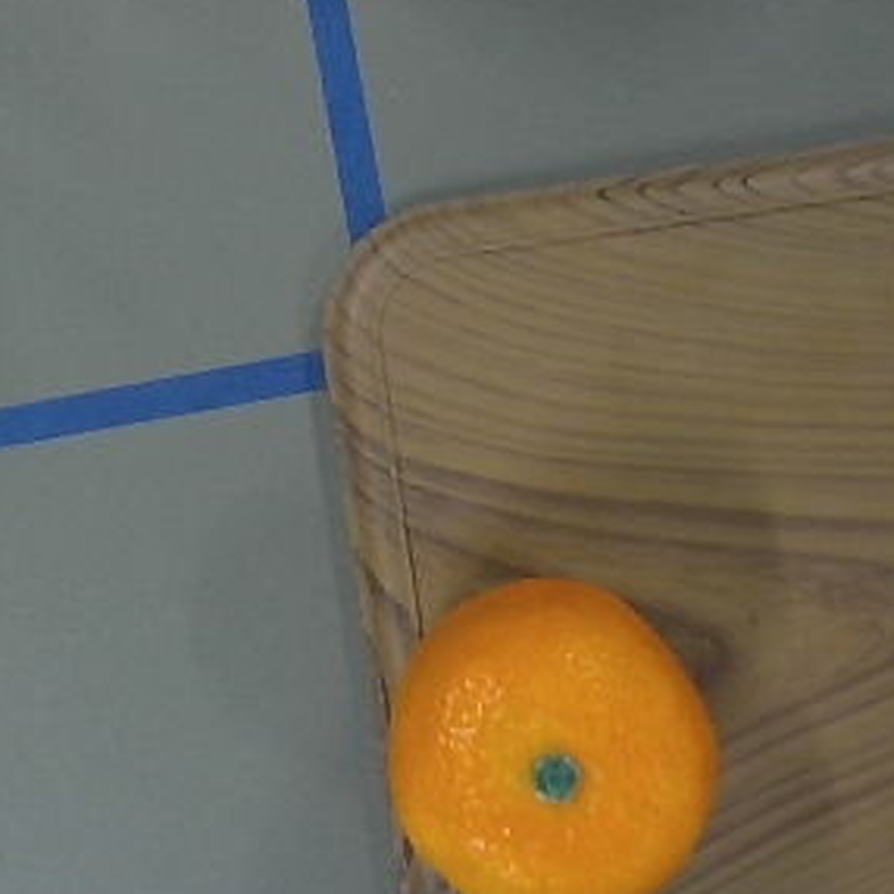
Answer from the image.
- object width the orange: 6.9 centimeters.
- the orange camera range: 29.2 centimeters.
